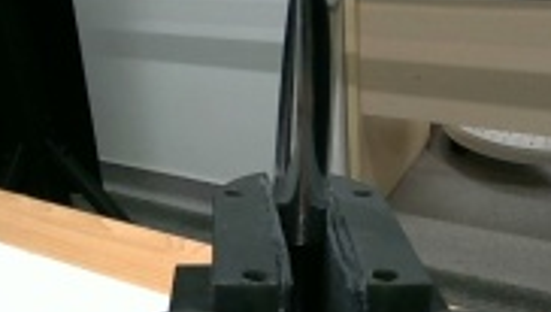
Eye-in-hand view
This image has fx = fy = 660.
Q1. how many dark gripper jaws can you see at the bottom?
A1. there are two dark jaws.

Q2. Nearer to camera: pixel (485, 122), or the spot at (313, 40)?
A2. The spot at (313, 40) is in front.

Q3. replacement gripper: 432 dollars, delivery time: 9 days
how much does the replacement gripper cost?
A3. the replacement gripper costs 432 dollars.

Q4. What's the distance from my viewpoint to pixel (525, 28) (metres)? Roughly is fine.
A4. Approximately 1.3 m.

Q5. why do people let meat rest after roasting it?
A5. resting helps the meat hold on to its juices when you cut it.

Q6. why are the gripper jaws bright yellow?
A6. they're not yellow, they're dark grey or black.

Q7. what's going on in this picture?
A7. a shiny, dark upright object stands between two dark gripper jaws, with a wooden surface to the left and pale panels behind.

